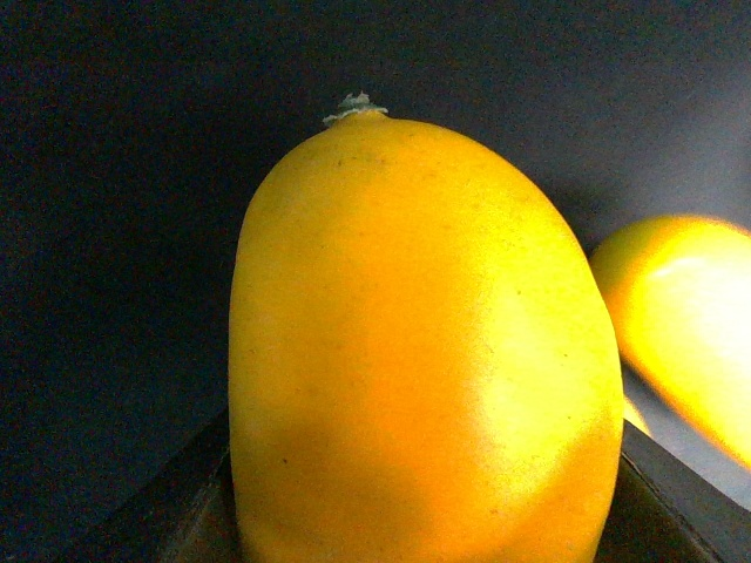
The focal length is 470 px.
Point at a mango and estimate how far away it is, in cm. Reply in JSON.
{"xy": [423, 353], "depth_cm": 6.0}
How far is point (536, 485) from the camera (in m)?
0.06
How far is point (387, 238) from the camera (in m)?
0.06
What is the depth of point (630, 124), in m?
0.18
